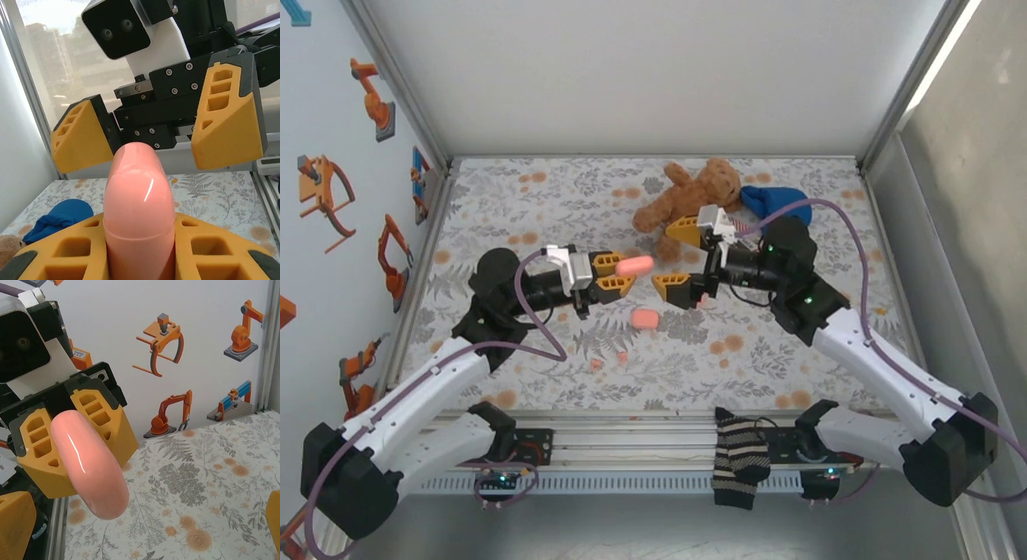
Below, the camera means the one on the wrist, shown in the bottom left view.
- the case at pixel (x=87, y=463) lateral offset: 2.7 cm to the left
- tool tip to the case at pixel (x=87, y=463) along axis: 1.1 cm
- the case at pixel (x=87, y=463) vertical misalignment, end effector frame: 1.1 cm up
